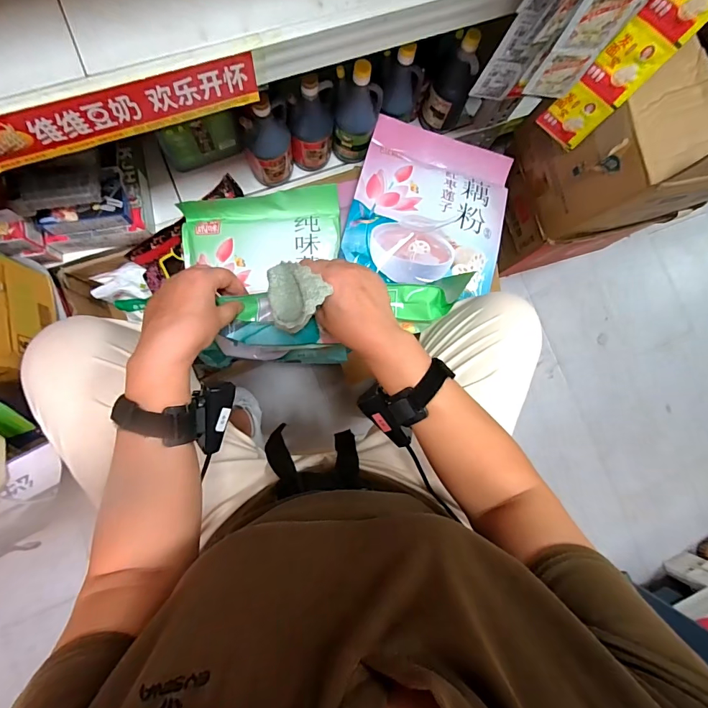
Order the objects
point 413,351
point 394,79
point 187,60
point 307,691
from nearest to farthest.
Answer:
point 307,691 → point 413,351 → point 187,60 → point 394,79

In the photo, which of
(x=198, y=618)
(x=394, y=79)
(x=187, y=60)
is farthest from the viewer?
(x=394, y=79)

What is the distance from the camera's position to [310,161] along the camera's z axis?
2.610ft

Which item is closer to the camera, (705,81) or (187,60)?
(187,60)

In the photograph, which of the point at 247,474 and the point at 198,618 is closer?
the point at 198,618

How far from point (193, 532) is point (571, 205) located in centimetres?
74.5

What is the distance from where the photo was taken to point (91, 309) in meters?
0.82

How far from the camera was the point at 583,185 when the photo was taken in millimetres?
654

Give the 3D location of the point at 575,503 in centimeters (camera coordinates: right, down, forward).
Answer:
(55.3, 37.1, 101.3)

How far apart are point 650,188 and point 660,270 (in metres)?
0.63

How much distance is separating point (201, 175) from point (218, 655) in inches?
32.42

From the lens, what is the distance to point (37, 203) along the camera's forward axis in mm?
637

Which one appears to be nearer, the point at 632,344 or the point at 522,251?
the point at 522,251

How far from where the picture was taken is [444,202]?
72.9 cm

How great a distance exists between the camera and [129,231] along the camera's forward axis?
733mm

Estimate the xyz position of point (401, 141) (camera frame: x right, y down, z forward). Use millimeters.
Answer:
(93, -413, 774)

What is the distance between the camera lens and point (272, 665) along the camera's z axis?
0.691ft

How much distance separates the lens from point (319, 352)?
2.347 ft

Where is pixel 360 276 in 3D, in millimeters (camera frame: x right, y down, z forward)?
(7, -81, 415)

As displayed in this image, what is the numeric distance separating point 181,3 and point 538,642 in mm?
684

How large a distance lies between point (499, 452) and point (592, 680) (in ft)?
0.64

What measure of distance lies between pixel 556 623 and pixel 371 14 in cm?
62.3

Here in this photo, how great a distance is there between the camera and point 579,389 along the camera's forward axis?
3.411 ft
